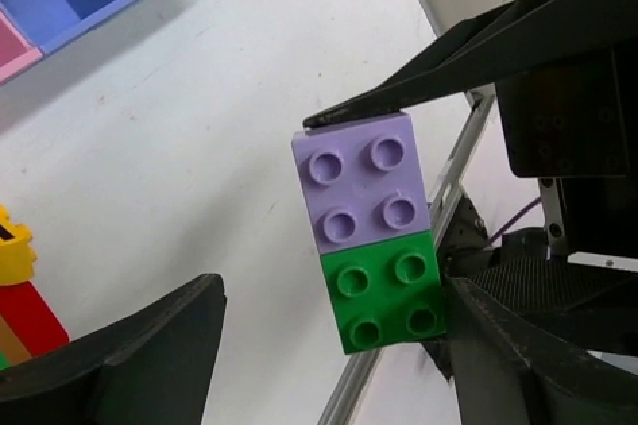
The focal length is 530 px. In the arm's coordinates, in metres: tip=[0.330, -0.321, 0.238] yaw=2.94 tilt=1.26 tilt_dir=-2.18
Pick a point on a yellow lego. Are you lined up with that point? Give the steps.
Yellow lego: pixel (0, 257)
Where the gripper would land if it went straight down: (332, 288)
Error right in the image ≈ -0.035 m
Error up in the image ≈ 0.019 m
Image right, in the arm's axes = (cos(yaw), sin(yaw)) = (cos(2.94), sin(2.94)) = (-0.980, 0.200)
Image up, in the arm's axes = (-sin(yaw), cos(yaw)) = (-0.200, -0.980)
Move = error right × image right + error up × image up = -0.035 × (-0.980, 0.200) + 0.019 × (-0.200, -0.980) = (0.031, -0.026) m
Target = tip + move = (0.330, -0.321) + (0.031, -0.026) = (0.361, -0.347) m
Distance to move = √(0.031² + (-0.026)²) = 0.040 m
Lined up (within 0.02 m)? 0.040 ≥ 0.02, so no
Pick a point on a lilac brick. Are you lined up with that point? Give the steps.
Lilac brick: pixel (359, 170)
Where the gripper would land if it went straight down: (332, 288)
Error right in the image ≈ -0.008 m, ignoring height (the point only appears right of the landing spot because of the viewpoint)
Error up in the image ≈ 0.030 m
Image right, in the arm's axes = (cos(yaw), sin(yaw)) = (cos(2.94), sin(2.94)) = (-0.980, 0.200)
Image up, in the arm's axes = (-sin(yaw), cos(yaw)) = (-0.200, -0.980)
Move = error right × image right + error up × image up = -0.008 × (-0.980, 0.200) + 0.030 × (-0.200, -0.980) = (0.002, -0.031) m
Target = tip + move = (0.330, -0.321) + (0.002, -0.031) = (0.332, -0.352) m
Distance to move = √(0.002² + (-0.031)²) = 0.031 m
Lined up (within 0.02 m)? 0.031 ≥ 0.02, so no
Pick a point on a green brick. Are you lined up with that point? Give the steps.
Green brick: pixel (383, 284)
Where the gripper would land if it went straight down: (332, 288)
Error right in the image ≈ 0.008 m
Error up in the image ≈ 0.002 m
Image right, in the arm's axes = (cos(yaw), sin(yaw)) = (cos(2.94), sin(2.94)) = (-0.980, 0.200)
Image up, in the arm's axes = (-sin(yaw), cos(yaw)) = (-0.200, -0.980)
Move = error right × image right + error up × image up = 0.008 × (-0.980, 0.200) + 0.002 × (-0.200, -0.980) = (-0.008, 0.000) m
Target = tip + move = (0.330, -0.321) + (-0.008, 0.000) = (0.322, -0.321) m
Distance to move = √((-0.008)² + 0.000²) = 0.008 m
Lined up (within 0.02 m)? 0.008 < 0.02, so yes
